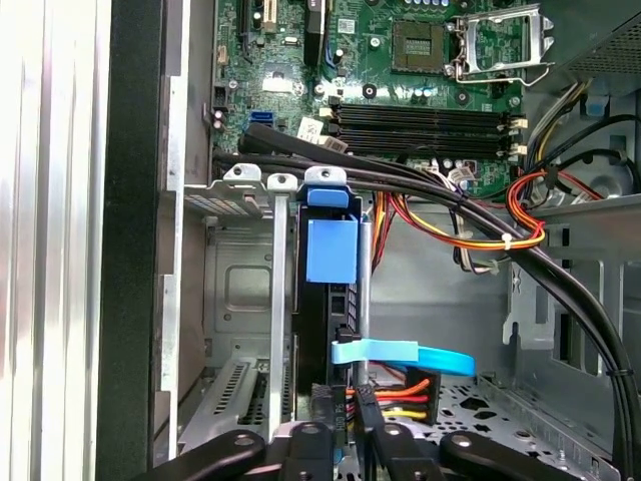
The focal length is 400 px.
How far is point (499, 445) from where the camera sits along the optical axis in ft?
0.338

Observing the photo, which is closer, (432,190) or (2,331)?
(432,190)

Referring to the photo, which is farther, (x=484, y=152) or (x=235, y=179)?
(x=484, y=152)

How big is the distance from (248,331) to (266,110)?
172 mm

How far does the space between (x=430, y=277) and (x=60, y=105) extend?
1.076ft

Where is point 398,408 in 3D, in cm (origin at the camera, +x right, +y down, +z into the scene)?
(3.4, 7.1, 17.1)

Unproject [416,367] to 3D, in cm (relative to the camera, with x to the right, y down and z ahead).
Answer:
(4.2, 5.4, 17.5)

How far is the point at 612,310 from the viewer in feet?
0.724

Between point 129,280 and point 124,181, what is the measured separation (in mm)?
36

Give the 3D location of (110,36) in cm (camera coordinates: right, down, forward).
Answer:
(-7.7, -7.6, 14.3)

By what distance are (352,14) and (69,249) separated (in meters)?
0.290

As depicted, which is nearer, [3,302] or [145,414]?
[145,414]

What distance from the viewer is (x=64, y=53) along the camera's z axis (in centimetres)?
31.2

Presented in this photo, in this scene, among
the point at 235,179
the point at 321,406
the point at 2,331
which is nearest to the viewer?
the point at 321,406

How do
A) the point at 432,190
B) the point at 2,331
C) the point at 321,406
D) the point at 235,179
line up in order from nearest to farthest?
the point at 321,406 < the point at 235,179 < the point at 432,190 < the point at 2,331

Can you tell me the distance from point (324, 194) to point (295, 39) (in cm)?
19.9

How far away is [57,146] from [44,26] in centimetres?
9.6

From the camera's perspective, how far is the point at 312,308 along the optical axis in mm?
168

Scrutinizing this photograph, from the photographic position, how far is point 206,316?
310 mm

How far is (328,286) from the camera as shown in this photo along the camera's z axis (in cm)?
16.8

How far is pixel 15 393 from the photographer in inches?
12.12

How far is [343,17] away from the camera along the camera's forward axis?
308 millimetres

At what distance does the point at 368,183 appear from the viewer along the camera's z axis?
9.40 inches
